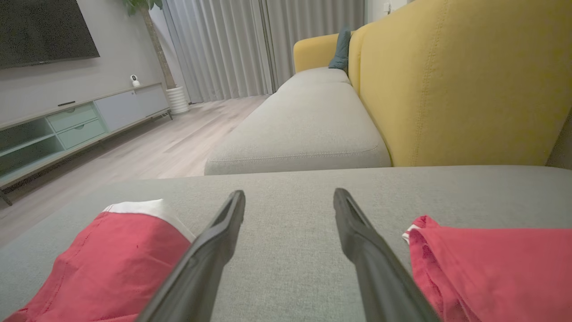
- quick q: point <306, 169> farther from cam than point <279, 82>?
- Nope
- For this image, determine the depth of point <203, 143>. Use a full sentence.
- From where the picture was taken, point <203, 143> is about 6 feet away.
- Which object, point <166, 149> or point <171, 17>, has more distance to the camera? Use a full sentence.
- Between point <166, 149> and point <171, 17>, the one lying at greater depth is point <171, 17>.
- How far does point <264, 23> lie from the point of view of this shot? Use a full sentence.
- From the viewpoint of this photo, point <264, 23> is 11 feet away.
